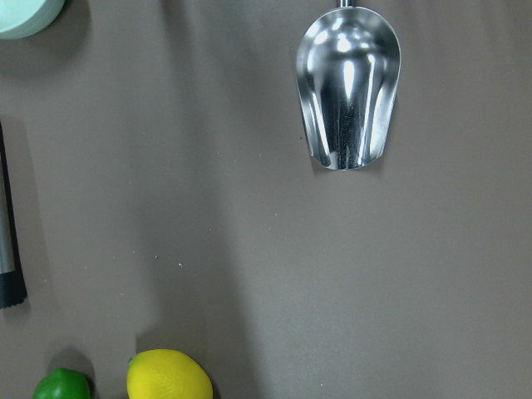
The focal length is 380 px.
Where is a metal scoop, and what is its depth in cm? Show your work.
Pixel: (347, 66)
Edge pixels: (298, 84), (396, 84)
Size in pixels = 396 - 298 = 98 px
True size ≈ 9.2 cm
Depth = focal length · true size / size in pixels = 380 · 9.2 / 98 = 35.7 cm
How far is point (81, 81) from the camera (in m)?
0.409
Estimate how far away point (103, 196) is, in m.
0.408
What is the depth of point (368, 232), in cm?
39.4
